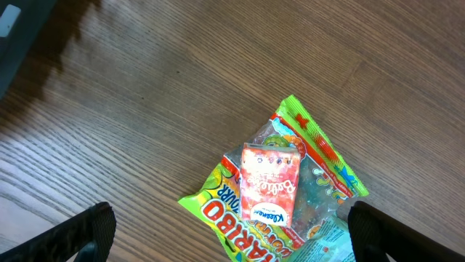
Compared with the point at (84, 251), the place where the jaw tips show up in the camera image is higher.
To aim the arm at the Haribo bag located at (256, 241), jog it 25 mm to the right and 142 mm down.
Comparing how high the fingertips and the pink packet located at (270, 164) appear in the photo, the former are lower.
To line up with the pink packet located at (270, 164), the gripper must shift right.
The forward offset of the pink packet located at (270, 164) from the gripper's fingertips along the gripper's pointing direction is 103 mm.
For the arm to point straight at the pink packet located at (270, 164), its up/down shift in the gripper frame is 45 mm down.
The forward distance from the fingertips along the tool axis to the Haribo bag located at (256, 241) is 102 mm.
